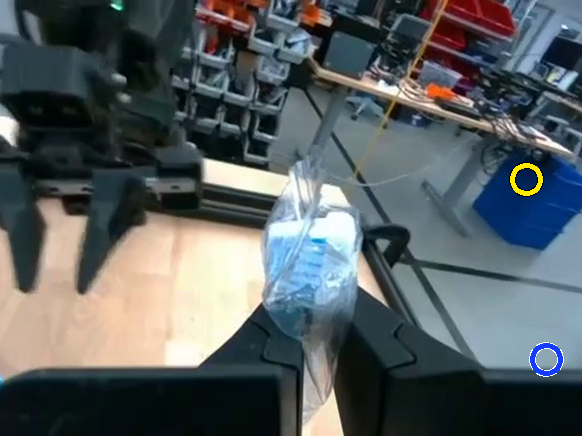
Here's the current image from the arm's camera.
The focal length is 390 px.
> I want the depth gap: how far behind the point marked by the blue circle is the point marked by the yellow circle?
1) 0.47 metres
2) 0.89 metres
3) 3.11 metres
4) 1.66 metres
2
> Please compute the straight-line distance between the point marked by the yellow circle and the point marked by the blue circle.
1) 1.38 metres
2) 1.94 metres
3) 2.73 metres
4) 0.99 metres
1
